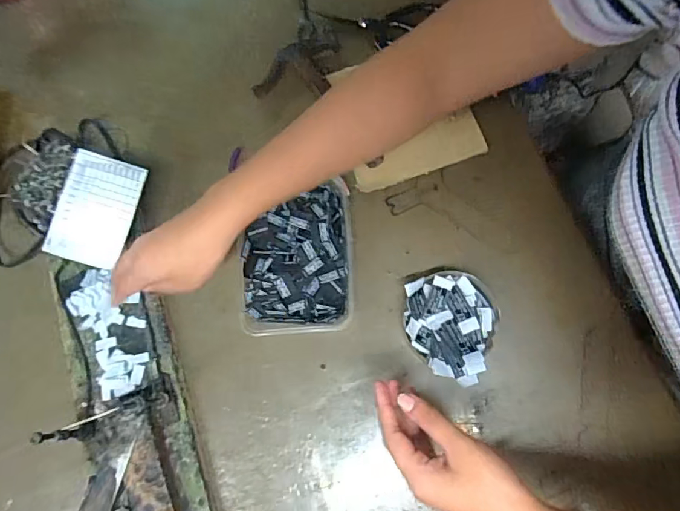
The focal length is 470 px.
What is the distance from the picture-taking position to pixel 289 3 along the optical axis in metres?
0.611

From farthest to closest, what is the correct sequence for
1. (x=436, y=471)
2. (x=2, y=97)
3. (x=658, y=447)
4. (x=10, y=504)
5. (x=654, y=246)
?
(x=2, y=97), (x=10, y=504), (x=658, y=447), (x=436, y=471), (x=654, y=246)

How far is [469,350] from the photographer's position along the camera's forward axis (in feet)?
1.493

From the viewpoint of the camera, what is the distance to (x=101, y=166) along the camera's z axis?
0.476m

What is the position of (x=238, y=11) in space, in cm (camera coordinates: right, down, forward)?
(-13.3, -32.2, 63.0)

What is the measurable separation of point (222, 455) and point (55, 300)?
249 mm

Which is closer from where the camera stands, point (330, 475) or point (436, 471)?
point (436, 471)

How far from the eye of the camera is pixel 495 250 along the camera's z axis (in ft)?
1.733

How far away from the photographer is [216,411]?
505mm

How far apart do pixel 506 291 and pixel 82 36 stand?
62.6cm

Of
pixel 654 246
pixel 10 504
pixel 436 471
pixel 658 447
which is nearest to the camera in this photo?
pixel 654 246

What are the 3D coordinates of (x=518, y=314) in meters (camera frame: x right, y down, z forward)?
(0.201, 0.066, 0.512)

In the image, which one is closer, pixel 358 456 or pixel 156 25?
pixel 358 456

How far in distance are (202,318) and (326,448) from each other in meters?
0.191

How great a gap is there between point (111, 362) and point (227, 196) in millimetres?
245

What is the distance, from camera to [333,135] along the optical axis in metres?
0.375

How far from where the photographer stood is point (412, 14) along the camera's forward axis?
59.7 cm

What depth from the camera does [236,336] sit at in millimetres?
516

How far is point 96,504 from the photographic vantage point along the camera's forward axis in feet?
1.482

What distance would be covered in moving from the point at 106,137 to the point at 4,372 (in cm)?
28.6

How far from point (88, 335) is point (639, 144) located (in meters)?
0.534

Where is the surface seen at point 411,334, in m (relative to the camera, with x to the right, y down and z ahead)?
(0.075, 0.082, 0.483)

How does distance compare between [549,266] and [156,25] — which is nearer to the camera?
[549,266]
